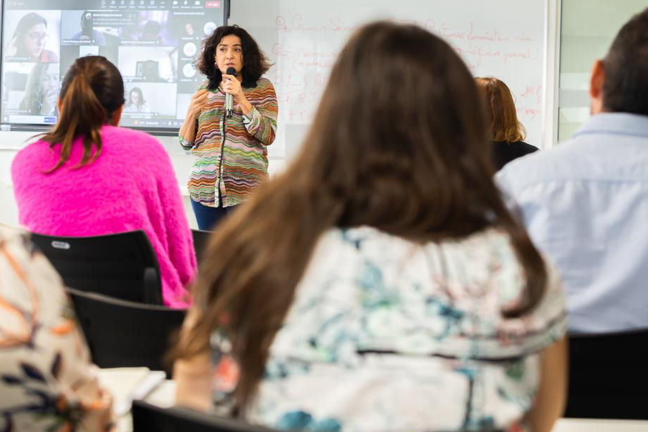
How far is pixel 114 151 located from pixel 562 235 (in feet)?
4.36

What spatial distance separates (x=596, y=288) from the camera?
1.35 meters

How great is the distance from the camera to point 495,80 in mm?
3003

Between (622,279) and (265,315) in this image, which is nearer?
(265,315)

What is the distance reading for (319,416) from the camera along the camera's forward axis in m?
0.78

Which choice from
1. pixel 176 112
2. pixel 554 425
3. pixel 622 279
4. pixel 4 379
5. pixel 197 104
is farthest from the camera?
pixel 176 112

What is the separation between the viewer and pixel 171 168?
2355mm

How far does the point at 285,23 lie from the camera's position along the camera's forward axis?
4859mm

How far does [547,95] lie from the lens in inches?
187

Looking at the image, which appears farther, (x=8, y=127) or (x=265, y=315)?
(x=8, y=127)

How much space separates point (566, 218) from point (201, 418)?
2.92 ft

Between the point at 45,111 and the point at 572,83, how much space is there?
3362 mm

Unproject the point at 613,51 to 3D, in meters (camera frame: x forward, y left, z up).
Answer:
(1.50, -0.57, 0.32)

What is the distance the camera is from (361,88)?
861 mm

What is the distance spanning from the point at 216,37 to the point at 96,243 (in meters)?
1.98

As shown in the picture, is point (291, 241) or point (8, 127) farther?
point (8, 127)

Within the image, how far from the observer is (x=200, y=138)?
144 inches

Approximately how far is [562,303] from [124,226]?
5.17 feet

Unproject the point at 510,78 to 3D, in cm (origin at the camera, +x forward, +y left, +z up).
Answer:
(477, -116, 86)

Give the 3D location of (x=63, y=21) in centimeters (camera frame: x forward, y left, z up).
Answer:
(490, 167, 124)

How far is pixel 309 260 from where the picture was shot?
802 mm

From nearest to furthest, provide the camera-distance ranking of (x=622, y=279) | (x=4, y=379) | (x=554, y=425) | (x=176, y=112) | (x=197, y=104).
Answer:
1. (x=4, y=379)
2. (x=554, y=425)
3. (x=622, y=279)
4. (x=197, y=104)
5. (x=176, y=112)

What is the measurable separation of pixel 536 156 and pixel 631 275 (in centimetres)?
27
